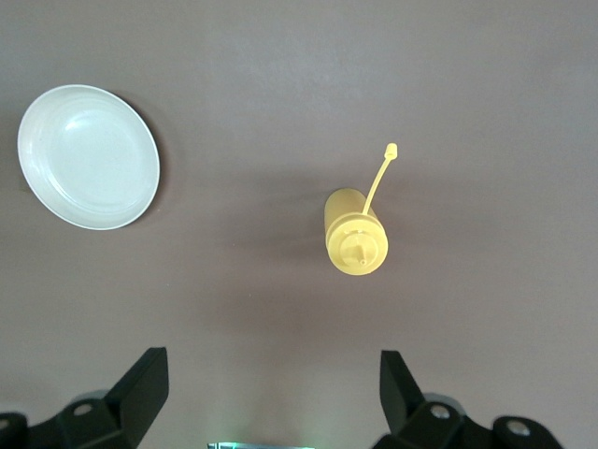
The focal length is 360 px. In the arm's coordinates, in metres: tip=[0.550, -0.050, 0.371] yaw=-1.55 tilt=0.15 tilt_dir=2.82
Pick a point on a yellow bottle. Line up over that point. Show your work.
Yellow bottle: at (355, 241)
Spot straight below the gripper: (304, 200)
Gap right in the picture ~ 0.057 m
Gap up in the picture ~ -0.009 m
Picture right, in the arm's axes = (cos(yaw), sin(yaw)) = (cos(-1.55), sin(-1.55)) = (0.021, -1.000)
Picture up, in the arm's axes = (-sin(yaw), cos(yaw)) = (1.000, 0.021)
Move = gap right * picture right + gap up * picture up = 0.057 * (0.021, -1.000) + (-0.009) * (1.000, 0.021) = (-0.008, -0.057) m
Goal = tip + move = (0.550, -0.050) + (-0.008, -0.057) = (0.542, -0.107) m
Length of the move = sqrt((-0.008)**2 + (-0.057)**2) = 0.058 m
Already lined up (within 0.02 m)? 0.058 >= 0.02, so no
